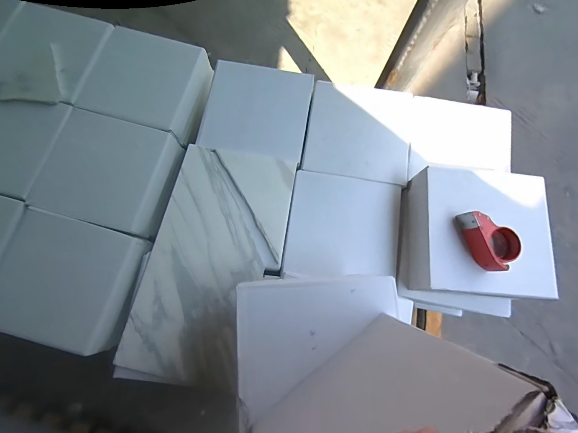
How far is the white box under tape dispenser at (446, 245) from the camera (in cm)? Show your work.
Opposite edges: (407, 232), (551, 232)
Physical size ≈ 37.2 cm
Size in the image = 551 - 407 = 144 px
Focal length ≈ 280 px
Depth = focal length × physical size / size in the image = 280 × 37.2 / 144 = 72.3 cm
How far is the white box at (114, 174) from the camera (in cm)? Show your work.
Opposite edges: (49, 154), (172, 188)
Physical size ≈ 39.4 cm
Size in the image = √((172 - 49)² + (188 - 154)²) = 128 px
Depth = focal length × physical size / size in the image = 280 × 39.4 / 128 = 86.2 cm
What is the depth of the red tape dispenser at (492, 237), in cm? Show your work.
Opposite edges: (463, 240), (520, 240)
Physical size ≈ 13.3 cm
Size in the image = 520 - 463 = 57 px
Depth = focal length × physical size / size in the image = 280 × 13.3 / 57 = 65.3 cm
